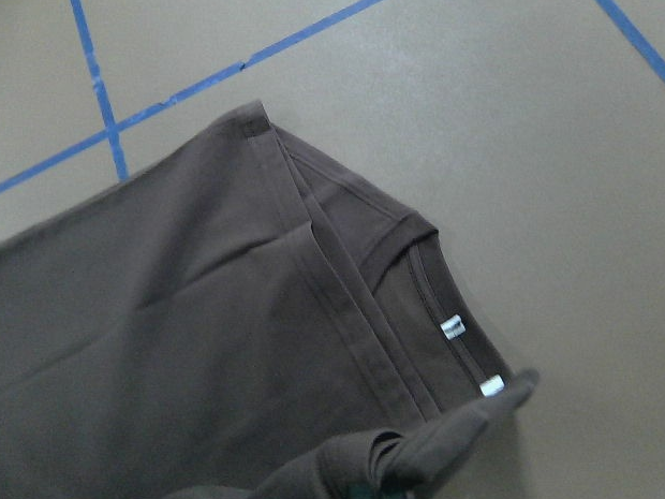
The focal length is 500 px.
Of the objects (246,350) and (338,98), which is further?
(338,98)

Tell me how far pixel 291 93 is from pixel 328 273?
0.508 ft

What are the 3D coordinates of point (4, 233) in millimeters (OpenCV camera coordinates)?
(-274, -14, 414)

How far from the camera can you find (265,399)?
325 millimetres

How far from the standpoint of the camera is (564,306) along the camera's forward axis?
305 millimetres

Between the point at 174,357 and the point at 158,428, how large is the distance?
0.047 m

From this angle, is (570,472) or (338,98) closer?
(570,472)

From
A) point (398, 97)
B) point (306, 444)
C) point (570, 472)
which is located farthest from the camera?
point (398, 97)

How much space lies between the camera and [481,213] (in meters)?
0.335

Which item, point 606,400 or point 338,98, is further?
point 338,98

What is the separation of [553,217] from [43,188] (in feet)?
1.324

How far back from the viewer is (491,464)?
28.6cm

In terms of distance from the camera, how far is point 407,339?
0.318 metres

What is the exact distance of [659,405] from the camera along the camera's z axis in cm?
27.9

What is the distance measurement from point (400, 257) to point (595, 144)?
0.497ft

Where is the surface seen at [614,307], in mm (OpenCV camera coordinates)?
(170, 35, 299)

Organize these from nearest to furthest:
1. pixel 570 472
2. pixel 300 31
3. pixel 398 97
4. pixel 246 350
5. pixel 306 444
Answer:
pixel 570 472, pixel 306 444, pixel 246 350, pixel 398 97, pixel 300 31

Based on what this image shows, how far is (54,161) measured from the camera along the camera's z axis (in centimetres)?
42.8

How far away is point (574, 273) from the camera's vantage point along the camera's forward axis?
12.22 inches

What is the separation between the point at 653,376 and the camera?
0.930ft

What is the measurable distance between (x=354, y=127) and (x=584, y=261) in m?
0.185

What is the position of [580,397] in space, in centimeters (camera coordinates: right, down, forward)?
(14.4, 8.6, 28.8)

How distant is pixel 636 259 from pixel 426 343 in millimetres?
139
